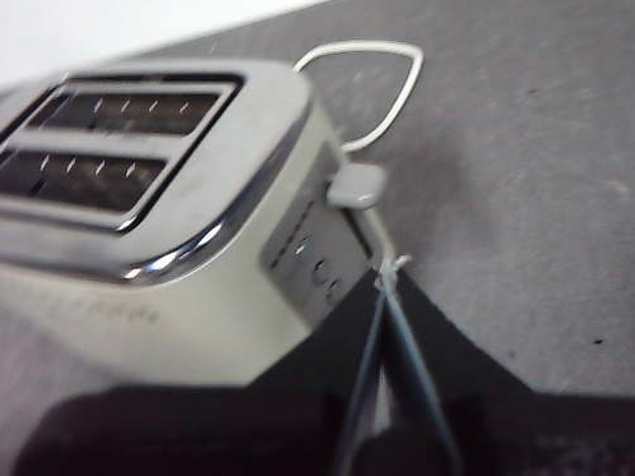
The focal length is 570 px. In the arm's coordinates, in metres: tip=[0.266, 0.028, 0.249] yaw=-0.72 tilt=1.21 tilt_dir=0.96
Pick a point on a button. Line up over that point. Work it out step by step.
Button: at (319, 273)
Where the gripper would land: below the picture
Gap right in the picture ≈ -0.079 m
Gap up in the picture ≈ 0.109 m
Picture right, in the arm's axes = (cos(yaw), sin(yaw)) = (cos(-0.72), sin(-0.72)) = (0.752, -0.659)
Picture up, in the arm's axes = (-sin(yaw), cos(yaw)) = (0.659, 0.752)
Move = gap right × picture right + gap up × picture up = -0.079 × (0.752, -0.659) + 0.109 × (0.659, 0.752) = (0.012, 0.134) m
Goal = tip + move = (0.266, 0.028) + (0.012, 0.134) = (0.278, 0.162) m
Distance to move = √(0.012² + 0.134²) = 0.135 m
Lined up already (within 0.02 m)? 0.135 ≥ 0.02, so no
